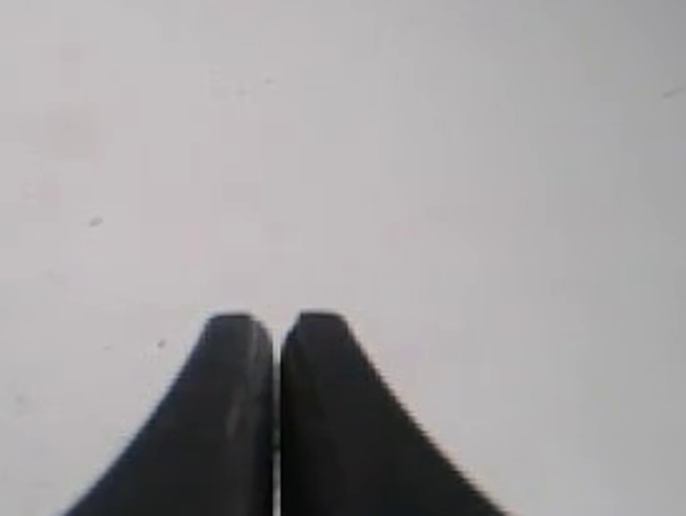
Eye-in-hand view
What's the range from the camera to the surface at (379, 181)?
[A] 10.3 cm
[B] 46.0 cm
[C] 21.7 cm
B
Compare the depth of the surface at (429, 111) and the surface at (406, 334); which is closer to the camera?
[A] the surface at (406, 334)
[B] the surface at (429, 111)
A
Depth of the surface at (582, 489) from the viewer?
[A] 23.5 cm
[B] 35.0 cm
B
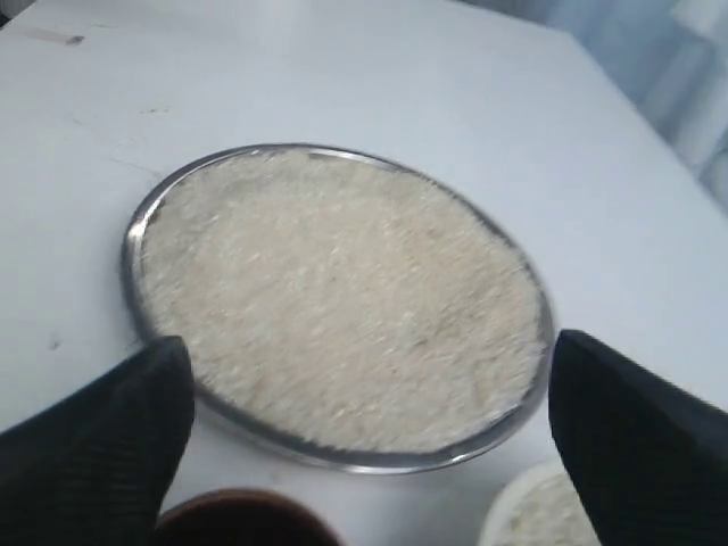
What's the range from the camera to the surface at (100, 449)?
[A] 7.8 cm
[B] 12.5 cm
A
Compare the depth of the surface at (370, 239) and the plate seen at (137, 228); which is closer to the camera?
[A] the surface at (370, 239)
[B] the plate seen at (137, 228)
B
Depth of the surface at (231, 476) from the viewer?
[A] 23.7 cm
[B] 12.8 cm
A
